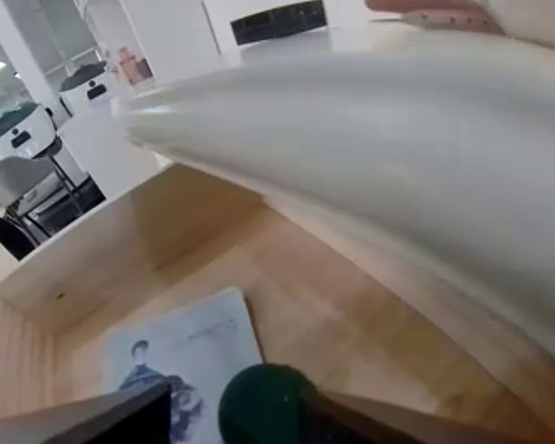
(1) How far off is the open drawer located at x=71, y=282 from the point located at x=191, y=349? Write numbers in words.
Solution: One hundred twenty-six millimetres.
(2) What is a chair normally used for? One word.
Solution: Sitting
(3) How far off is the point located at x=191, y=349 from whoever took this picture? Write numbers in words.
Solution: One hundred forty millimetres.
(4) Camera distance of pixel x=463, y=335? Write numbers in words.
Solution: One hundred fourteen millimetres.
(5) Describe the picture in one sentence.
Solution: A gripper camera looks down into an open wooden drawer holding a flat, pale item with a dark printed picture, with a white surface above and a bright room with chairs in the background.
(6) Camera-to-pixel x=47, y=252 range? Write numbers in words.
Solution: One hundred forty-eight millimetres.
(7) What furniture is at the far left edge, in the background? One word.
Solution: Chair
